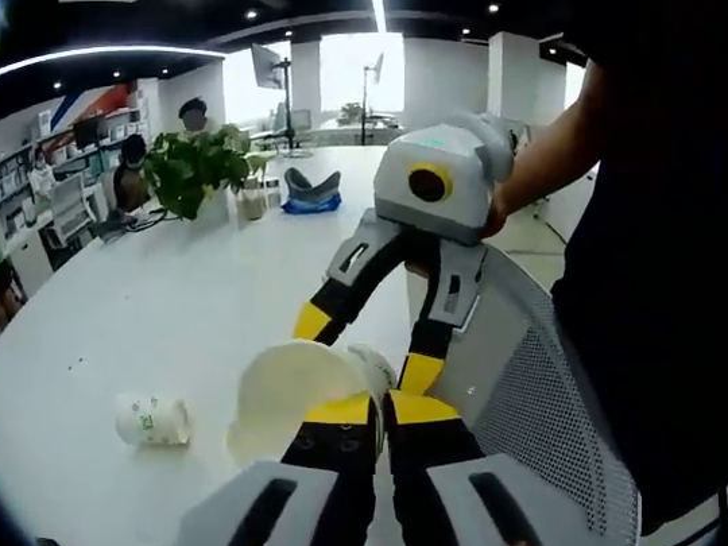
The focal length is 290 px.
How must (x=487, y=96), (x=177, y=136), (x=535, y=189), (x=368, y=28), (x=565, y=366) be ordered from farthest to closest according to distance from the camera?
(x=487, y=96), (x=368, y=28), (x=177, y=136), (x=535, y=189), (x=565, y=366)

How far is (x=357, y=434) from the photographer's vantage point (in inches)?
3.13

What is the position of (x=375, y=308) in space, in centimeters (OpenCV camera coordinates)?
(1.9, 5.9, 47.5)

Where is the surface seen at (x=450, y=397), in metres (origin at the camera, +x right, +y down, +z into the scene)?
(0.109, 0.159, 0.327)

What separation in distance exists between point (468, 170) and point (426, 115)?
5721 mm

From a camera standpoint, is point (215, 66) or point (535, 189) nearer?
point (535, 189)

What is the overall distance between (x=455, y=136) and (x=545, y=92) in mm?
5745

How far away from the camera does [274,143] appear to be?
2014 millimetres

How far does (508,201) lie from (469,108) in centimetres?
576.2

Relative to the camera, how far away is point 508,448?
0.689ft

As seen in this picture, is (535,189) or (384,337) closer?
(535,189)

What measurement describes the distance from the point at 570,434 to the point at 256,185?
0.871 m

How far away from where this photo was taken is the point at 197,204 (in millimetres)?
701

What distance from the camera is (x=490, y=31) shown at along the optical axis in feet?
11.315

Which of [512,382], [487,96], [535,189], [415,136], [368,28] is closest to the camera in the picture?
[415,136]

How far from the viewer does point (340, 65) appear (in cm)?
448.4

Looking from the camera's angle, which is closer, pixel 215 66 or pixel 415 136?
pixel 415 136

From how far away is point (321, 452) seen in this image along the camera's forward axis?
7.0 cm

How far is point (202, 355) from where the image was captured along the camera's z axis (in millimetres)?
379

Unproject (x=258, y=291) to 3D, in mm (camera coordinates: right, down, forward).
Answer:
(-200, 37, 514)

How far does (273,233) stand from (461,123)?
2.065 feet

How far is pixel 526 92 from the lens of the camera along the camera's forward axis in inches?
145.96

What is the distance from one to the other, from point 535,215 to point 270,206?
10.092 ft
